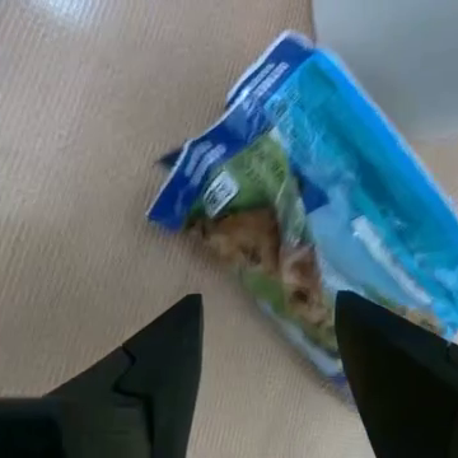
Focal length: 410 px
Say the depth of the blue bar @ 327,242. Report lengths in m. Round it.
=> It's 0.13 m away.
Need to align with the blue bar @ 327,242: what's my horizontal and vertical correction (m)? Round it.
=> Move the gripper 0.02 m right and 0.01 m up.
